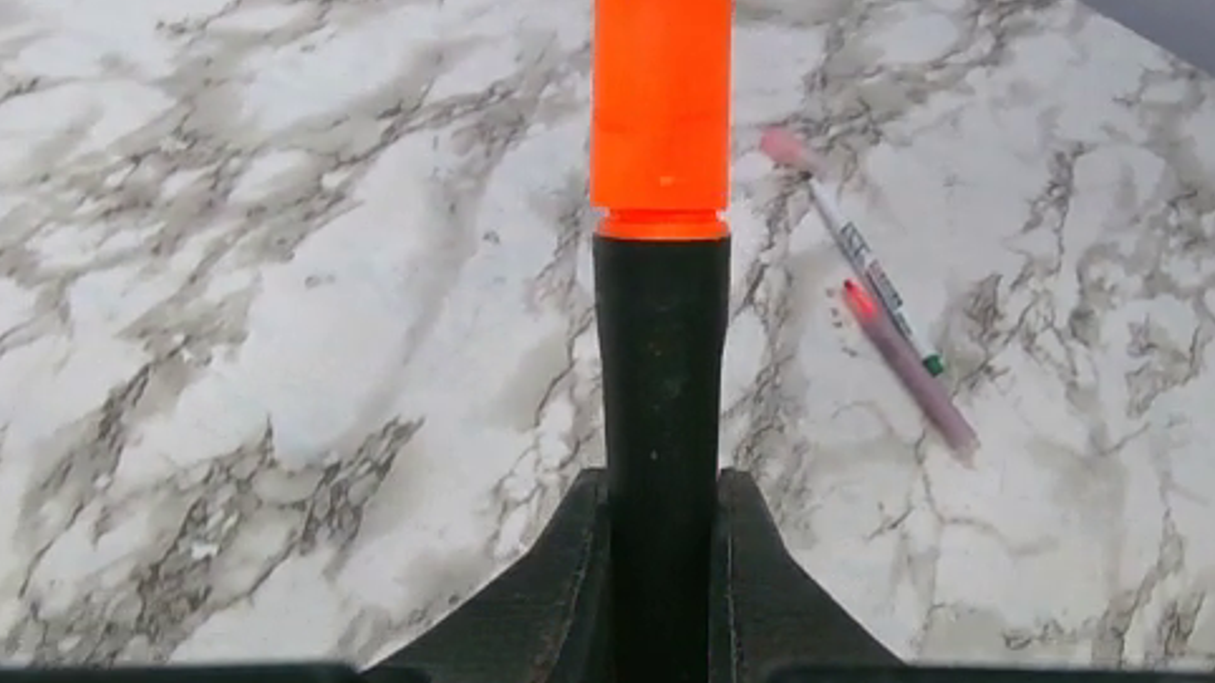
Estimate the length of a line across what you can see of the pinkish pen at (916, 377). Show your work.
Actual size ≈ 10.5 cm
Opposite edges: (845, 281), (972, 453)
Size in the image = sqrt((972 - 845)^2 + (453 - 281)^2) = 214 px
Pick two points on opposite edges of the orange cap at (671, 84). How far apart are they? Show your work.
Actual size ≈ 1.5 cm
Opposite edges: (592, 83), (728, 86)
Size in the image = sqrt((728 - 592)^2 + (86 - 83)^2) = 136 px
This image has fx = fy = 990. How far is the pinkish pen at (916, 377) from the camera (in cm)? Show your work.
Distance = focal length * actual size / size in the image = 990 * 10.5 / 214 = 48.6 cm
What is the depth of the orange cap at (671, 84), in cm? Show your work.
Distance = focal length * actual size / size in the image = 990 * 1.5 / 136 = 10.9 cm
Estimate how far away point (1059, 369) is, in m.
0.50
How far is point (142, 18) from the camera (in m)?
0.49
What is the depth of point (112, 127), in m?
0.45
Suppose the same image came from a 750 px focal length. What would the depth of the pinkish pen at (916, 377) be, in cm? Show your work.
Distance = focal length * actual size / size in the image = 750 * 10.5 / 214 = 36.8 cm
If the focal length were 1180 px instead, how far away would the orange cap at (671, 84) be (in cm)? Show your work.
Distance = focal length * actual size / size in the image = 1180 * 1.5 / 136 = 13.0 cm
